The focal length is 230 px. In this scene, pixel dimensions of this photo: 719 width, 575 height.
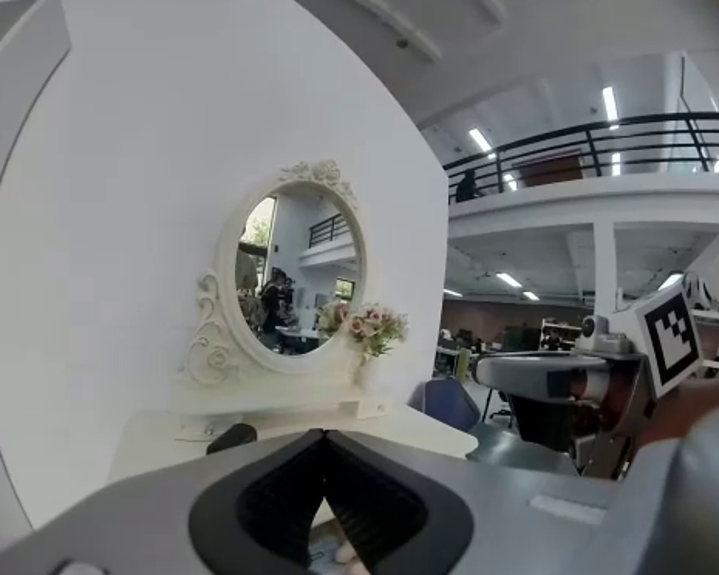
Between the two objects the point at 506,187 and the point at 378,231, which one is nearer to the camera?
the point at 378,231

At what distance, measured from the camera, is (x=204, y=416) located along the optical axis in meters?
0.400

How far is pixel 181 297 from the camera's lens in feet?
1.621

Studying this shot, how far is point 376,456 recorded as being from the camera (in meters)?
0.071

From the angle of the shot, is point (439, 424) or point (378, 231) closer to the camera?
point (439, 424)

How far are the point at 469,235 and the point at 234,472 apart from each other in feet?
10.774

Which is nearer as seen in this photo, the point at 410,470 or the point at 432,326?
the point at 410,470

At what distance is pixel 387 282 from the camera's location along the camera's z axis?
0.947m

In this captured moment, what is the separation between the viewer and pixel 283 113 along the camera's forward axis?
675 millimetres

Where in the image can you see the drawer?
(340, 557)

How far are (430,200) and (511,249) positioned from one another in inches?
118.80

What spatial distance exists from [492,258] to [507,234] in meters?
1.544

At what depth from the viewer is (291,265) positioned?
0.715 meters

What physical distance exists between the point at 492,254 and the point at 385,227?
362.7 cm

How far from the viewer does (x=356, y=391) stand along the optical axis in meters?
0.741

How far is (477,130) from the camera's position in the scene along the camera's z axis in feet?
13.263

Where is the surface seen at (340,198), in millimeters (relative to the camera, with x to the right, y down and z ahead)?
(-57, -302, 779)

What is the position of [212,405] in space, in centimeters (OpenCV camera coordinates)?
(-33.8, 27.2, 43.0)
